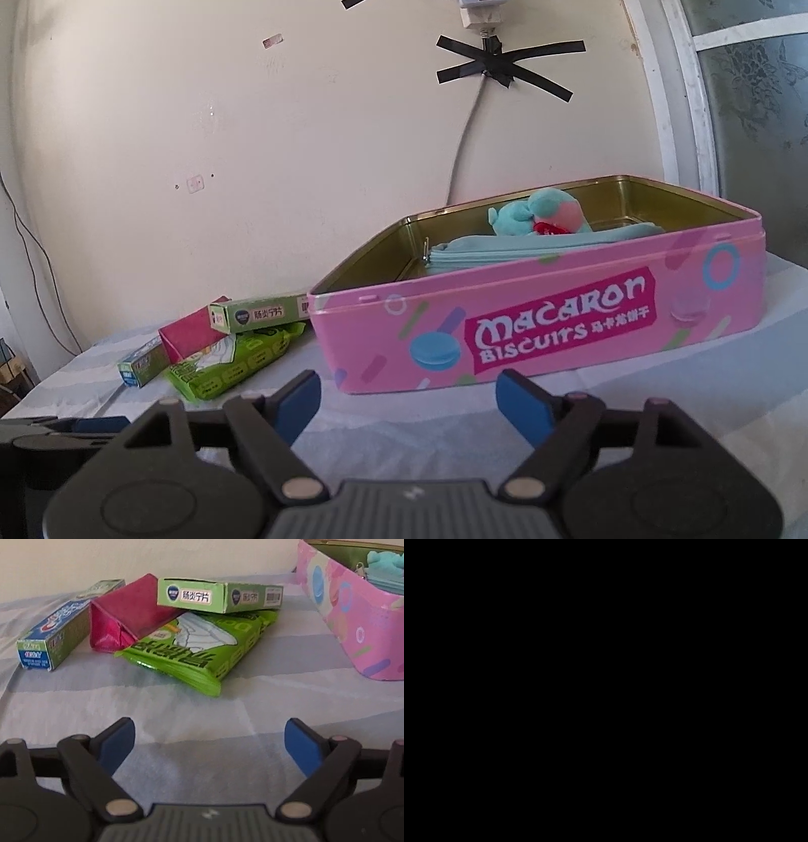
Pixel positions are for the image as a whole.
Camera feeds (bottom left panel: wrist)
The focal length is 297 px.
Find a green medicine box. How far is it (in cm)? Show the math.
Position in the image: (220, 595)
Opposite edges: (219, 613), (220, 581)
Size in pixels = √((220 - 219)² + (613 - 581)²) = 32 px
Physical size ≈ 2.5 cm
Depth = focal length · physical size / size in pixels = 297 · 2.5 / 32 = 23.2 cm
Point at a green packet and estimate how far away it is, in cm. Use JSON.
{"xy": [200, 648], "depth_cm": 20.6}
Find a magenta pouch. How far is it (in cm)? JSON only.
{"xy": [124, 617], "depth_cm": 23.7}
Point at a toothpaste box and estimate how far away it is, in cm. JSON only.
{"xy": [57, 633], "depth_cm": 23.2}
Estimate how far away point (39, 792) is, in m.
0.059
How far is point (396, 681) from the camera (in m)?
0.192
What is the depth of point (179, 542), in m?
0.426
